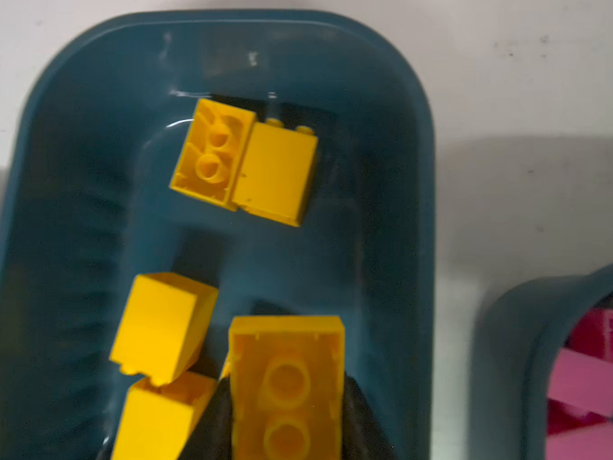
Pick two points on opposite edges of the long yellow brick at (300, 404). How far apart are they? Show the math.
Real size ≈ 3.0 cm
Edge pixels: (231, 404), (342, 404)
Apparent size = 342 - 231 = 111 px
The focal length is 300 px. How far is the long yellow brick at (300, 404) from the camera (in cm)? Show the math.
Depth = focal length * real size / apparent size = 300 * 3.0 / 111 = 8.1 cm
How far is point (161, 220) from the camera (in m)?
0.178
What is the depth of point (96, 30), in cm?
12.6
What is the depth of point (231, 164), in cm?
15.8
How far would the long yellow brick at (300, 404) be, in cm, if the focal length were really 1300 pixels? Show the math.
Depth = focal length * real size / apparent size = 1300 * 3.0 / 111 = 35.1 cm
